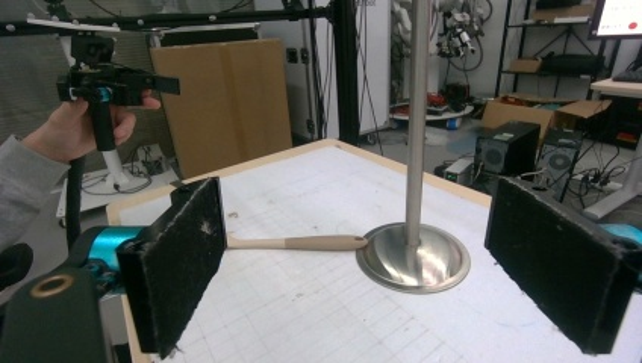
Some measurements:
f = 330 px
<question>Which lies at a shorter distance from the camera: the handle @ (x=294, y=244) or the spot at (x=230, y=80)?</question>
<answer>The handle @ (x=294, y=244).</answer>
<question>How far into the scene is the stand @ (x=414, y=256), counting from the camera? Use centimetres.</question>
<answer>42.5 centimetres.</answer>
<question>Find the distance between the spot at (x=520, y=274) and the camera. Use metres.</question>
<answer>0.081 metres.</answer>
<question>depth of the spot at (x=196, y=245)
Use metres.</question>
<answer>0.081 metres.</answer>
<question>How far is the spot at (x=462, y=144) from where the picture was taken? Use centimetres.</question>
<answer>265.4 centimetres.</answer>
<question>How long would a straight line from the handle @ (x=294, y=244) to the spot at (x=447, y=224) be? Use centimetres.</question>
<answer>23.4 centimetres.</answer>
